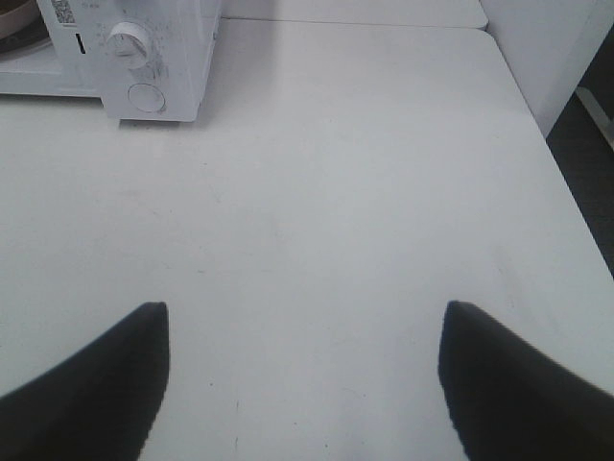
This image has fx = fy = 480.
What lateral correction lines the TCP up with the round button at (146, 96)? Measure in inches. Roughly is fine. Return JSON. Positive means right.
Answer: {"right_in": -6}
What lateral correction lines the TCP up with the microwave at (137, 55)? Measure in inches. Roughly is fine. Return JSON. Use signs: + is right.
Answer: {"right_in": -6}
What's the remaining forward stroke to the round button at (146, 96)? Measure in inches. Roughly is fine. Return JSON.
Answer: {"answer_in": 16}
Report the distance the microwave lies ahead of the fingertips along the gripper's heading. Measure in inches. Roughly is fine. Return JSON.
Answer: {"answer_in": 14}
